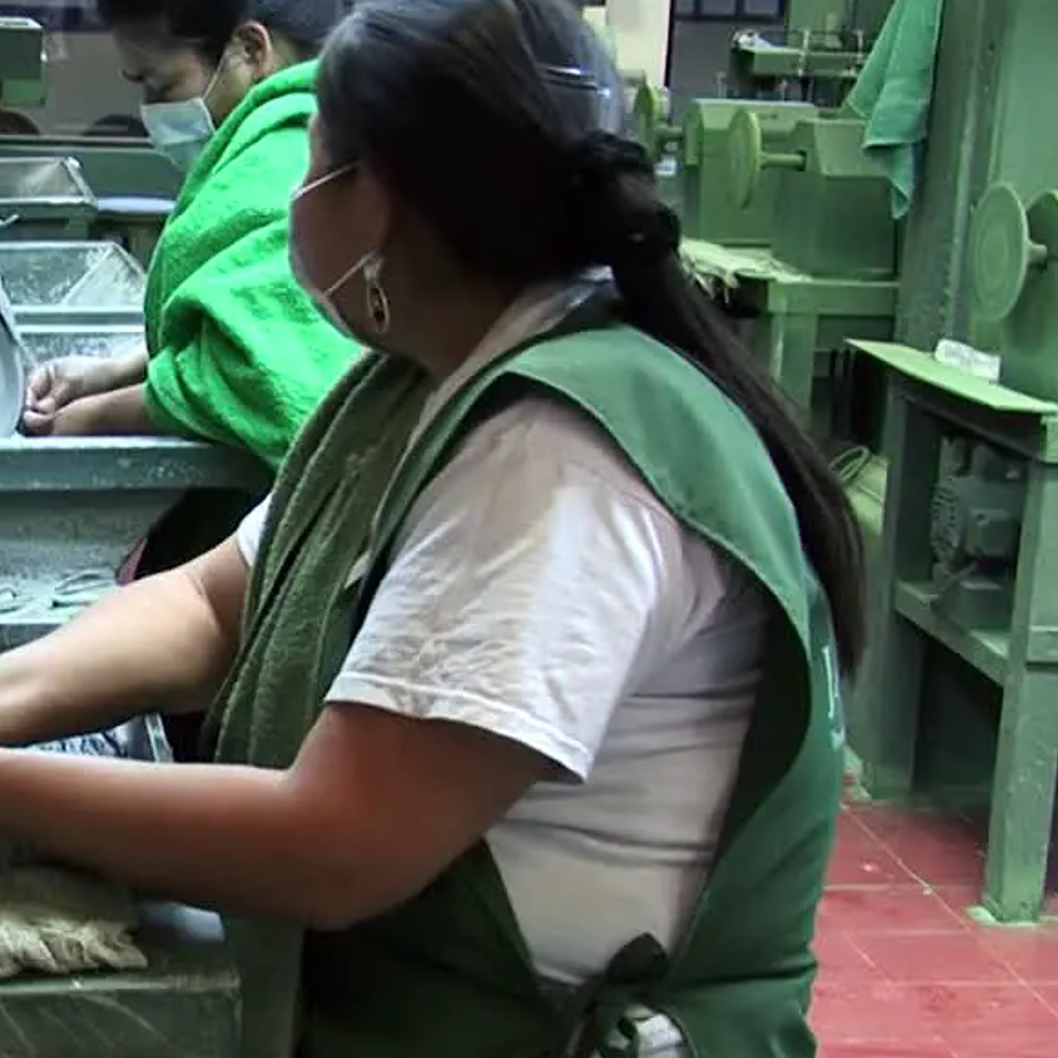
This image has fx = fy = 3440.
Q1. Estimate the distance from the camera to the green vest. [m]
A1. 2.47 m

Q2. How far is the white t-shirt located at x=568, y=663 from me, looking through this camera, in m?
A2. 2.30 m

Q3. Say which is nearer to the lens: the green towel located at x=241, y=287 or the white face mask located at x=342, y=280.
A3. The white face mask

